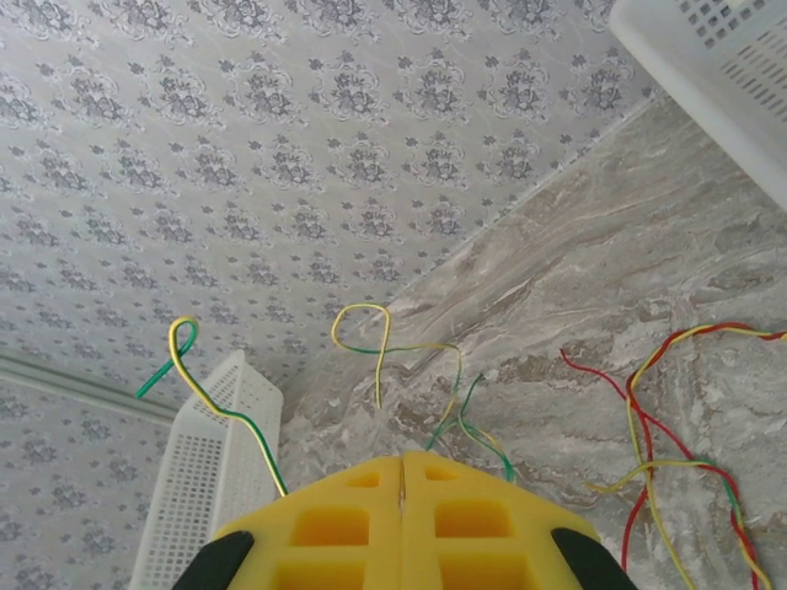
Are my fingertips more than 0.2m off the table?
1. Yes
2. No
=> 1.
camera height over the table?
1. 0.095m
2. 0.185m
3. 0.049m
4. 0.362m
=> 4.
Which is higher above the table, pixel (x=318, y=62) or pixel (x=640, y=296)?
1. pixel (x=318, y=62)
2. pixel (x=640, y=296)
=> 1.
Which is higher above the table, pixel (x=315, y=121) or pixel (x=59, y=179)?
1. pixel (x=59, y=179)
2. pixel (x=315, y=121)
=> 1.
